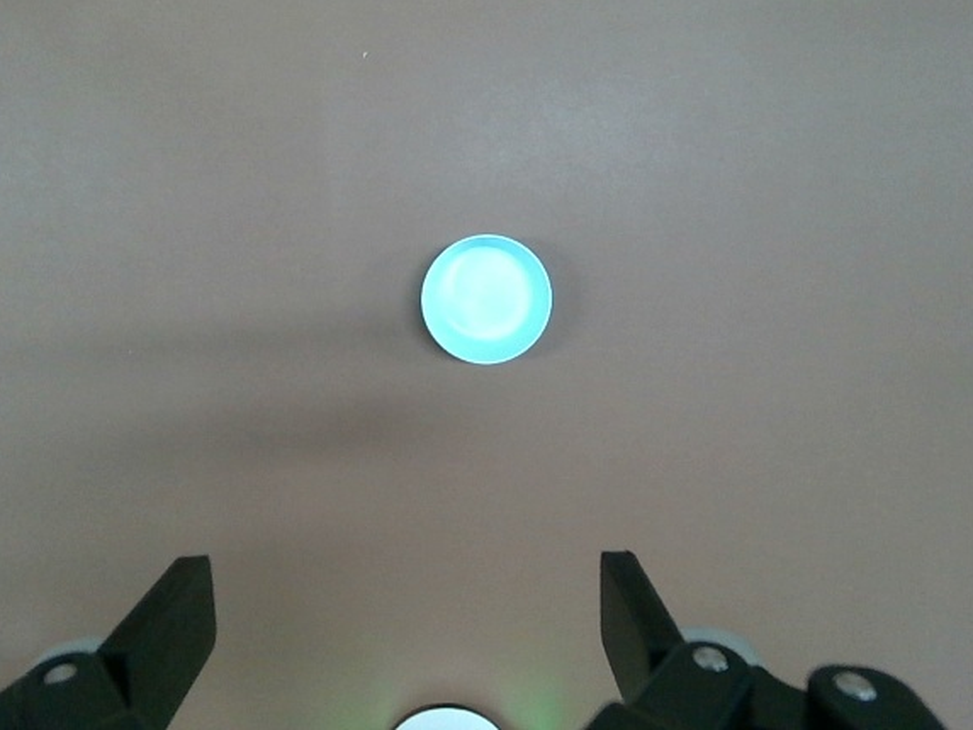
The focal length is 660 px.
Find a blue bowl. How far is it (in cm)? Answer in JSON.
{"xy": [484, 299], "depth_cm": 63.2}
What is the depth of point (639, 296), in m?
0.642
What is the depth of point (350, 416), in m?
0.670
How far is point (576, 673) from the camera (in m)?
0.722
